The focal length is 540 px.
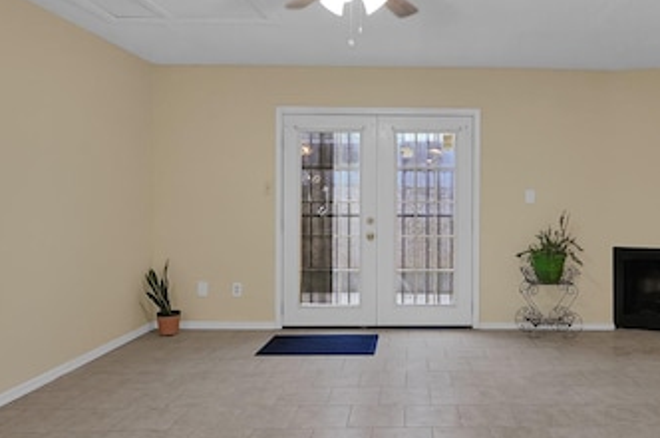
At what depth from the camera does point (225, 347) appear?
4.93 meters

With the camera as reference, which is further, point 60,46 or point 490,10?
point 60,46

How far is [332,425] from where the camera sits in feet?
10.3

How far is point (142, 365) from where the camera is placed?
451 cm

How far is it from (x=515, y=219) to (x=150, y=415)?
3509 millimetres

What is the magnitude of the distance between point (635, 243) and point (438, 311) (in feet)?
6.73

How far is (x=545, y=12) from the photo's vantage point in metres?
3.54

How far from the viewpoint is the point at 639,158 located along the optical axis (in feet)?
15.9

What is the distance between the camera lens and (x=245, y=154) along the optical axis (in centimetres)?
550

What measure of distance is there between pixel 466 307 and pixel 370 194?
1.47 meters

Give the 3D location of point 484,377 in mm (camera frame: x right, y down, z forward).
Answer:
(1136, 1151, 3820)

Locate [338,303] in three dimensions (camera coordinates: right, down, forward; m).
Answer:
(0.13, 0.84, 5.48)

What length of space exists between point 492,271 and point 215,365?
8.64ft

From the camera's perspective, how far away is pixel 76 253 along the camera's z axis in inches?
178

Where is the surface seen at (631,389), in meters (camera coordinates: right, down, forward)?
(2.05, 1.16, 3.39)

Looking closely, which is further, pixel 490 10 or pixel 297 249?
pixel 297 249

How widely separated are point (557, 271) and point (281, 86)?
3191mm

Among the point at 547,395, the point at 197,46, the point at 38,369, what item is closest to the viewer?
the point at 547,395

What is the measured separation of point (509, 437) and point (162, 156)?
4.20 meters

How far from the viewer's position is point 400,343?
15.9ft

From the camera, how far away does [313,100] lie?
5.40 m

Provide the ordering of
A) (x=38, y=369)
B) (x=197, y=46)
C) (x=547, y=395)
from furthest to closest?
(x=197, y=46) → (x=38, y=369) → (x=547, y=395)

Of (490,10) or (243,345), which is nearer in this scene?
(490,10)
